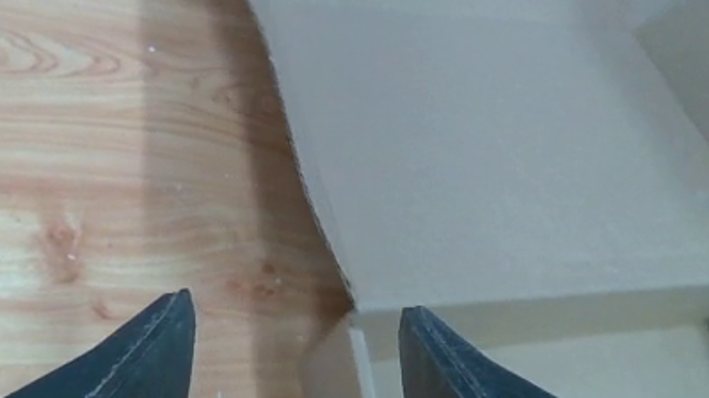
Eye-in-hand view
<question>Would the gripper still be short of the cardboard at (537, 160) after advancing 7cm in the direction it points?</question>
<answer>Yes.</answer>
<question>The cardboard sits on which side of the fingers, left or right?</question>
<answer>Right.</answer>
